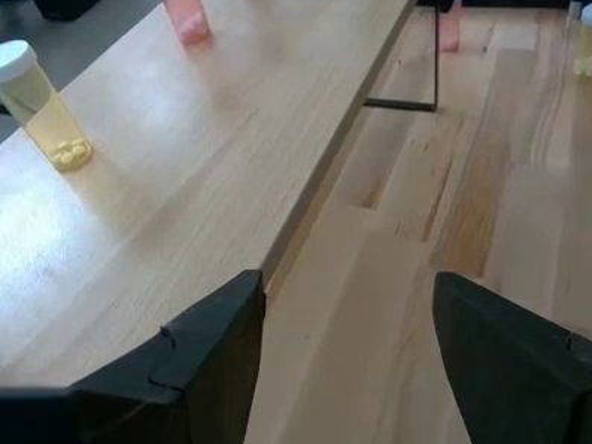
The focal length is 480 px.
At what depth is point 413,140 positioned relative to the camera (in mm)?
429

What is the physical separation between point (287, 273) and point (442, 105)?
22.6cm

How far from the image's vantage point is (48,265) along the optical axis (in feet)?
0.700

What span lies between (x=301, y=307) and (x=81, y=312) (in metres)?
0.178

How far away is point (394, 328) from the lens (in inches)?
12.55

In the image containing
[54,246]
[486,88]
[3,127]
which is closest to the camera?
[54,246]

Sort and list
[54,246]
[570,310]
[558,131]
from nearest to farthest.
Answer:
[54,246], [570,310], [558,131]

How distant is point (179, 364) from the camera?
0.065m

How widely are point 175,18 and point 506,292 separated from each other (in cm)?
28.2

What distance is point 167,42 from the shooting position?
0.329 meters

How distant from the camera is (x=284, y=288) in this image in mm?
358

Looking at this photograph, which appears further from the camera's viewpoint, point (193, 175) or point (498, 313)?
point (193, 175)

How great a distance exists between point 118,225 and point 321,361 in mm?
162

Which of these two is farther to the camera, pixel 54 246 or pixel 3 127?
pixel 3 127

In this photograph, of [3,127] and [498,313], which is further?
[3,127]

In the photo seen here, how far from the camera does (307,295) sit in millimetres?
350

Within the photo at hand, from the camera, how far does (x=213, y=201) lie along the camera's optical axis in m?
0.218

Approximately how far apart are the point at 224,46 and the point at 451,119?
0.746ft

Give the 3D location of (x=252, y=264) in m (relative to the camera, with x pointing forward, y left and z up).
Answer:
(0.190, 0.017, -0.017)

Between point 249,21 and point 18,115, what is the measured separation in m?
0.160

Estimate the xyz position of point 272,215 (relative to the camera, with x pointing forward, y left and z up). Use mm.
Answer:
(205, 10, 3)

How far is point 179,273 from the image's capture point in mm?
196

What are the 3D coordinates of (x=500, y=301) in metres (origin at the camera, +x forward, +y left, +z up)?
(0.088, -0.038, -0.015)
